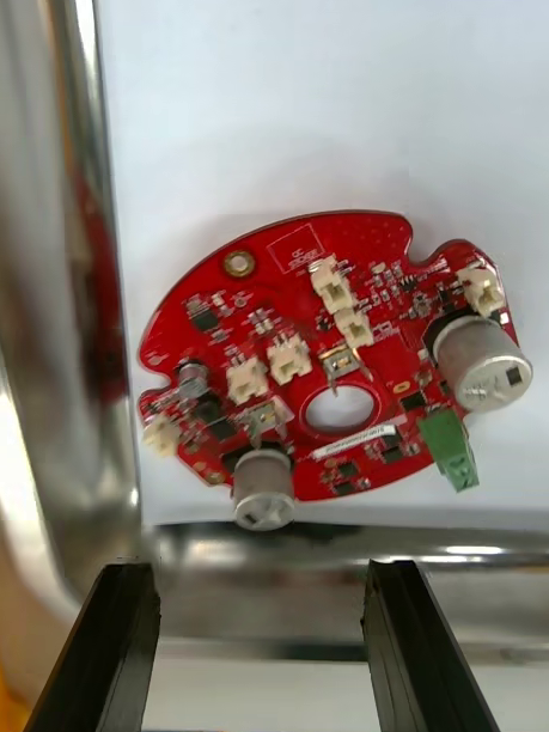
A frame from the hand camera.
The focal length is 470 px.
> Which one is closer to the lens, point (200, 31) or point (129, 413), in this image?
Point (200, 31).
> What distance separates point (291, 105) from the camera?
~9.3 cm.
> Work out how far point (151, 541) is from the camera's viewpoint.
~14.8 cm.
